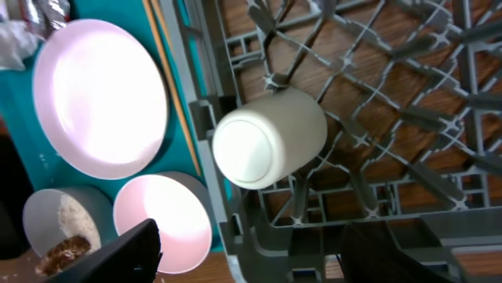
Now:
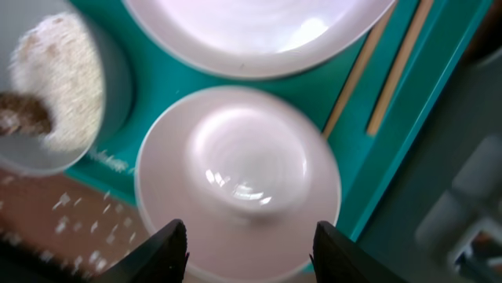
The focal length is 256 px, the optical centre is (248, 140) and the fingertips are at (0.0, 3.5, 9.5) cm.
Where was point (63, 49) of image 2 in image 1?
[74, 206]
